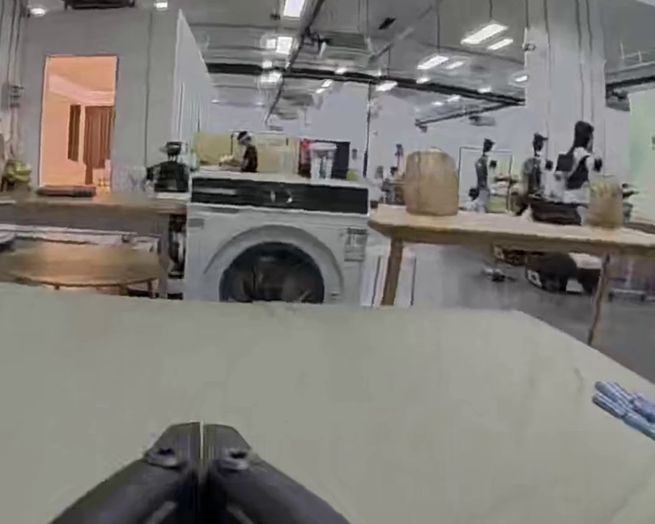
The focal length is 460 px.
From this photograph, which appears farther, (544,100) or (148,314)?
(544,100)

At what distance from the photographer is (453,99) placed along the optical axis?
7.99 meters

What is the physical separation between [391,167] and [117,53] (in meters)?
4.75

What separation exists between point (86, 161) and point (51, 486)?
6.78m

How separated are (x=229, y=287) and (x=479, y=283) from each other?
3263 millimetres

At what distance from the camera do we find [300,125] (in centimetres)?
766.9

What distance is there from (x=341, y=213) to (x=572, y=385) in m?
0.90

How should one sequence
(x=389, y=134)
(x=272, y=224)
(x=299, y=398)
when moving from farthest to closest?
1. (x=389, y=134)
2. (x=272, y=224)
3. (x=299, y=398)

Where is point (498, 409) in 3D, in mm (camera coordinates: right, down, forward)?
(260, 214, 645)

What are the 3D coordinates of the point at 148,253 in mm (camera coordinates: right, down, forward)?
(-806, -32, 1975)

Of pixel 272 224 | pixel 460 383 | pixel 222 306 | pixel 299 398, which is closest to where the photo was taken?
pixel 299 398

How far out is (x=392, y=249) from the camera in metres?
1.57

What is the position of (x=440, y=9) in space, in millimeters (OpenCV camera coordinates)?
(2420, -4707, 7982)

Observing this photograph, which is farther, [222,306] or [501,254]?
[501,254]

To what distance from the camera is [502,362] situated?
32.63 inches

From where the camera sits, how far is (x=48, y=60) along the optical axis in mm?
5148

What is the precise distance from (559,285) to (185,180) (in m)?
3.30

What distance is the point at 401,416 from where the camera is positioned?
604 millimetres

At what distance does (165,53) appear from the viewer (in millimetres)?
5583

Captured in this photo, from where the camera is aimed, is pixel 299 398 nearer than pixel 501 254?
Yes

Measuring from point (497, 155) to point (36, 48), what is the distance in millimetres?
7072

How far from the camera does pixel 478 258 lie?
5.46 meters

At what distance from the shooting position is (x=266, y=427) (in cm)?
53.6
